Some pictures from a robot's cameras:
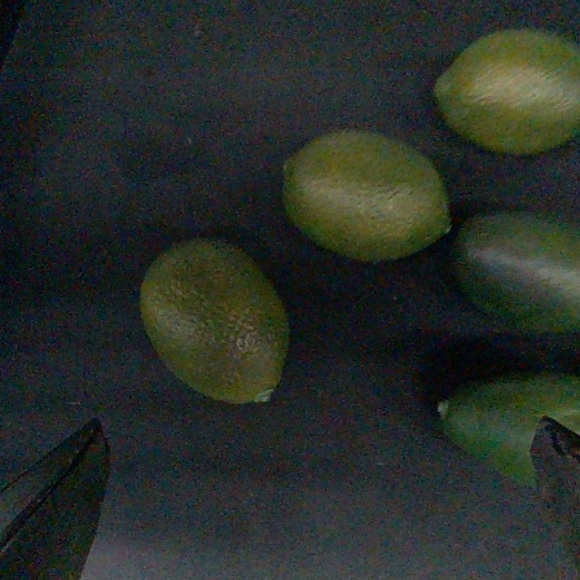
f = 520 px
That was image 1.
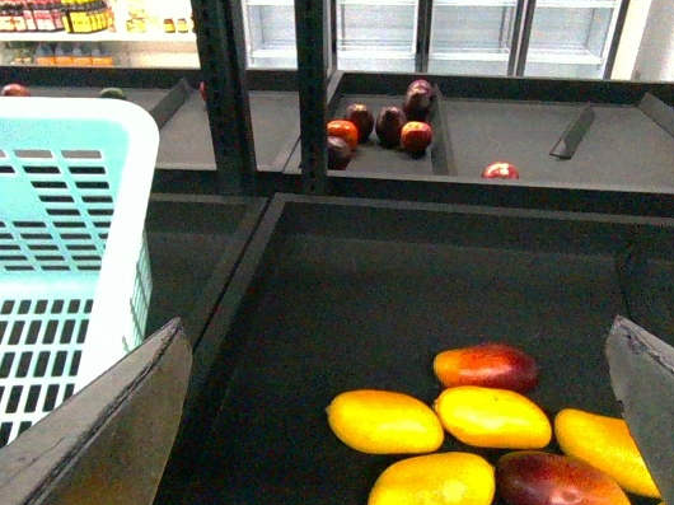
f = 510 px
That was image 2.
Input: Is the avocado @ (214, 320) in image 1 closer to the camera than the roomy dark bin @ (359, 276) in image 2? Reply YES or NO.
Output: YES
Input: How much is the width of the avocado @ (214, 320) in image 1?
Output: 6.1 centimetres
